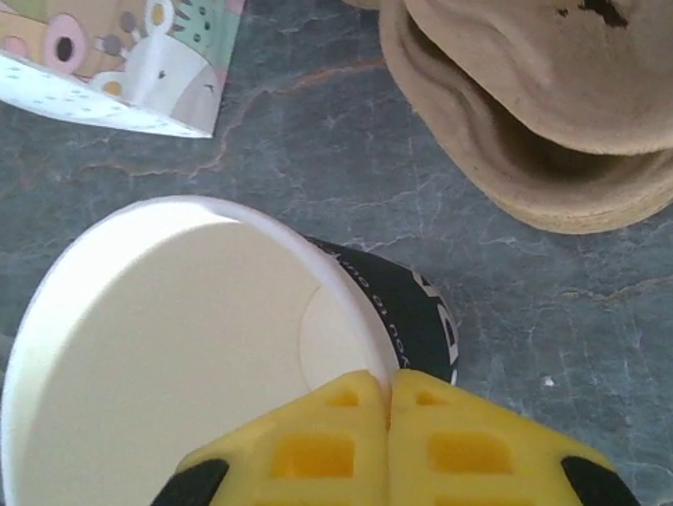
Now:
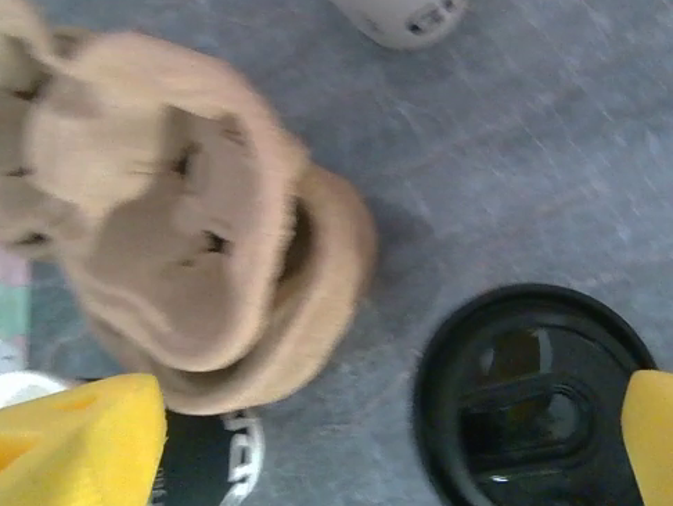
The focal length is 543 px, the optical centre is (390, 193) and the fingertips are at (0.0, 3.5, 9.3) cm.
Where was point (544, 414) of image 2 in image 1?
out of view
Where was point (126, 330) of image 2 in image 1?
[476, 67]
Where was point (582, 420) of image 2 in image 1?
out of view
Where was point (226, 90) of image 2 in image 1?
out of view
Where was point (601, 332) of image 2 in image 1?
out of view
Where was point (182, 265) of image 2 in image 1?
[557, 12]
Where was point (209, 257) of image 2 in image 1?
[587, 16]
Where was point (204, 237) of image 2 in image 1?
out of view
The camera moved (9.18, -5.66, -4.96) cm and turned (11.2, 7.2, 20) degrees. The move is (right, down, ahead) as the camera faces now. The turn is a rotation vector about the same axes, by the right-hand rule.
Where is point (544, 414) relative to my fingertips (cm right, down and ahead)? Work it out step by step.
Match in image 1: out of view, so can't triangulate
Estimated depth ≈ 18.1 cm
Right of the camera = (x − centre x) × depth ÷ focal length = (544 − 390) × 18.1 ÷ 543 = 5.1 cm
Down from the camera = (y − centre y) × depth ÷ focal length = (414 − 193) × 18.1 ÷ 543 = 7.4 cm
Offset = (right, down, depth) − fingertips = (5.1, 7.4, 18.1) − (0.0, 3.5, 9.3) = (5.1, 3.9, 8.8) cm
Between the fingers? no
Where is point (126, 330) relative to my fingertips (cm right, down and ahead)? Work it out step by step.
Match in image 1: (476, 67)
Lens distortion: small
Corrected for the turn = (476, 67) rotated by (-11.2, -7.2, -20) degrees = (378, 165)
Disparity in x = 378 − 126 = 252 px
Pixels from centre = 378 − 390 = -12 px
Depth = (focal length × move right − pixels from centre × move ahead) ÷ disparity = (543 × 9.18 − (-12) × (-4.96)) ÷ 252 = (4984.74 − 59.52) ÷ 252 = 4925.22 ÷ 252 = 19.5 cm
Right of the camera = (x − centre x) × depth ÷ focal length = (126 − 390) × 19.5 ÷ 543 = -9.5 cm
Down from the camera = (y − centre y) × depth ÷ focal length = (330 − 193) × 19.5 ÷ 543 = 4.9 cm
Offset = (right, down, depth) − fingertips = (-9.5, 4.9, 19.5) − (0.0, 3.5, 9.3) = (-9.5, 1.4, 10.2) cm
Between the fingers? no
